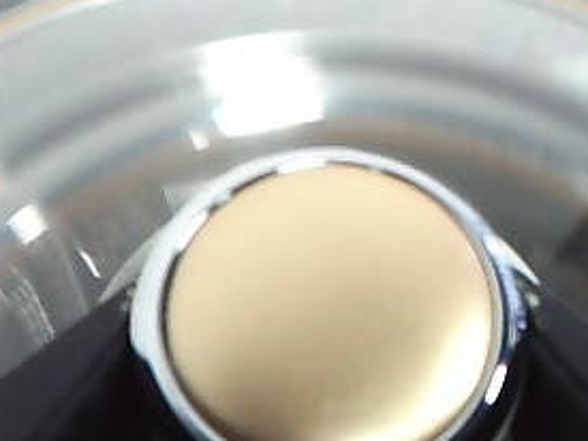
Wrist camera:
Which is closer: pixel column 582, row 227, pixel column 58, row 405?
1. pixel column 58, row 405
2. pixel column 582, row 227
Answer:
1.
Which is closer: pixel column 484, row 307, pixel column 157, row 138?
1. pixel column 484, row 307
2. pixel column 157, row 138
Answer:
1.
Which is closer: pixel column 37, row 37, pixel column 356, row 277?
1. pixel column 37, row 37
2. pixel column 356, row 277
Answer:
2.
